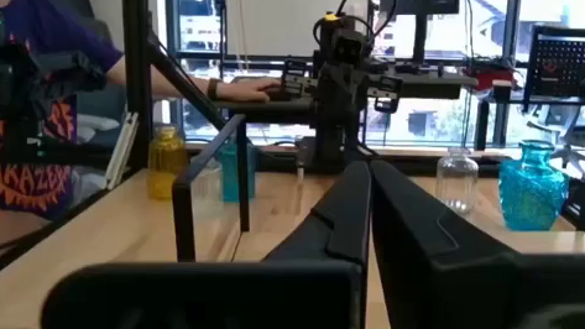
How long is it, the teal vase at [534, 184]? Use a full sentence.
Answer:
The actual length of the teal vase at [534, 184] is close to 123 millimetres.
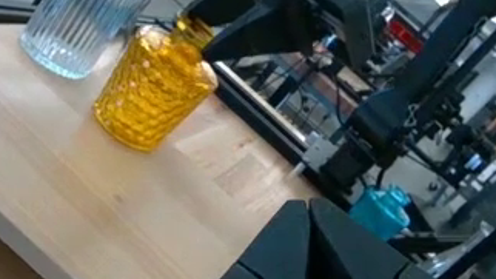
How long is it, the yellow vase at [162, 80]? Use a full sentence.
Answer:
The actual length of the yellow vase at [162, 80] is close to 109 millimetres.
